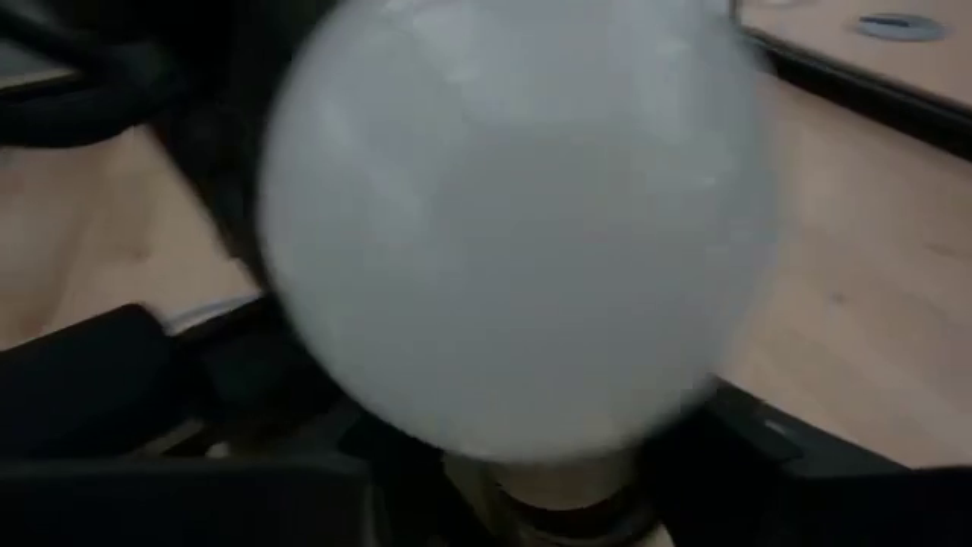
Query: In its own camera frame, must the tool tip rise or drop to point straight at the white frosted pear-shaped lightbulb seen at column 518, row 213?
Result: up
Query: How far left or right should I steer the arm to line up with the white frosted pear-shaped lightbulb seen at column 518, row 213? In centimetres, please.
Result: 0.7 left
